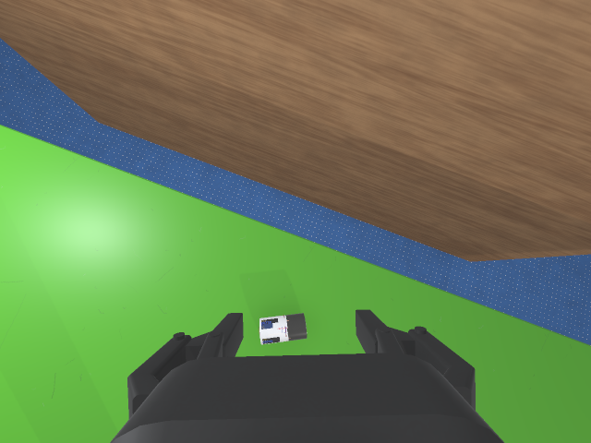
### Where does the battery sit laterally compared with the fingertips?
Left 2 cm

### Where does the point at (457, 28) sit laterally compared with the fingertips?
Right 20 cm

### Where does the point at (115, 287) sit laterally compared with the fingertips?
Left 25 cm

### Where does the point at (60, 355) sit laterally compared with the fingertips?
Left 31 cm

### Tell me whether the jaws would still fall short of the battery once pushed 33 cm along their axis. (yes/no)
No

